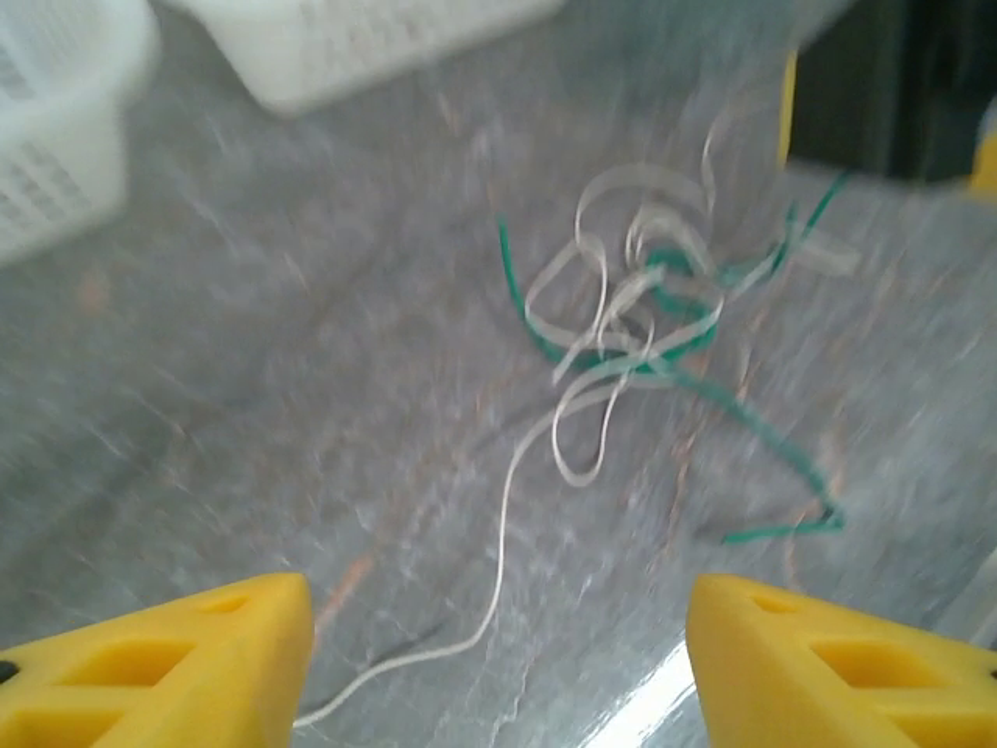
Looking down the gripper's axis, how far ahead of the tips is the white basket at [64, 45]?
A) 225 millimeters
B) 118 millimeters
=> A
What left/right and up/down correction puts the white basket at [64, 45] dead ahead of the jaws?
A) right by 188 millimeters and up by 86 millimeters
B) left by 188 millimeters and up by 86 millimeters
C) right by 188 millimeters and down by 86 millimeters
D) left by 188 millimeters and down by 86 millimeters
=> B
